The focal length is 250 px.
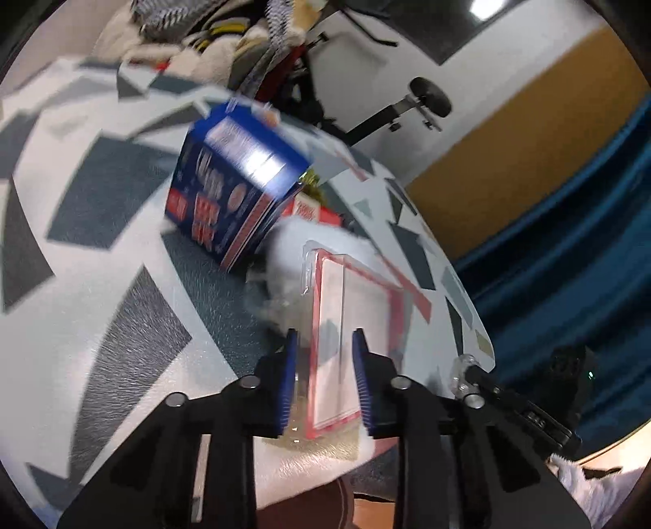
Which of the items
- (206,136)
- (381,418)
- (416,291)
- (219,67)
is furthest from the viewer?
(219,67)

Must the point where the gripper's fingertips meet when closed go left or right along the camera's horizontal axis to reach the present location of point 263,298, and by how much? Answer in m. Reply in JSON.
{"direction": "left", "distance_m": 0.048}

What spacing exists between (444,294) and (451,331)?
85 millimetres

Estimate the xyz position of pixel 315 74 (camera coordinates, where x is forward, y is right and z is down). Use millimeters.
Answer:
(1026, -43, -1040)

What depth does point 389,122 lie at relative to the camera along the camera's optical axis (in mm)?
859

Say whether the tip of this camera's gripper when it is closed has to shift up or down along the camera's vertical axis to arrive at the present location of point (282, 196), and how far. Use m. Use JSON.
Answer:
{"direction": "up", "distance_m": 0.077}

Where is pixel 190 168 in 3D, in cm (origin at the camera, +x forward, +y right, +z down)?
(13.7, -8.7, -6.6)

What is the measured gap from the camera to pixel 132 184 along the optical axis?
0.534 ft

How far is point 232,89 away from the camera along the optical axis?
1.591 ft

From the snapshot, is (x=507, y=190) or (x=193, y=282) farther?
(x=507, y=190)

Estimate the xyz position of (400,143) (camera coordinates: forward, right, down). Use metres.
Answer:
(1.107, 0.387, -0.645)

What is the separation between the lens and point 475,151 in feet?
1.83

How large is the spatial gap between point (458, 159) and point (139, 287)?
0.76 meters

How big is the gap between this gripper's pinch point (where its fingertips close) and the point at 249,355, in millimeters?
65

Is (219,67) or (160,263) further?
(219,67)

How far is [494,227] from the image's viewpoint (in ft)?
2.13

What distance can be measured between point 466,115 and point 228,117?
1276mm

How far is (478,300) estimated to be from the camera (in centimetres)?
65.2

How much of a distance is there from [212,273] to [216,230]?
35 millimetres

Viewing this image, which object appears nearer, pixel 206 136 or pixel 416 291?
pixel 206 136

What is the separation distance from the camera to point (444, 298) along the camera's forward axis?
0.42 m

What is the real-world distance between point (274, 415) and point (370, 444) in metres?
0.16

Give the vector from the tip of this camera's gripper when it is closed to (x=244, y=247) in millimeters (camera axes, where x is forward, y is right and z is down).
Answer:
(37, -54, -51)

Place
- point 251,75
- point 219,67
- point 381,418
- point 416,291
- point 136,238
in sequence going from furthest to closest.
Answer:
point 251,75 → point 219,67 → point 416,291 → point 136,238 → point 381,418

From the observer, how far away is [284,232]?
0.583ft

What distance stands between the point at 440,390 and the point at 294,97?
1212 millimetres

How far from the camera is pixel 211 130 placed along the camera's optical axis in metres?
0.12
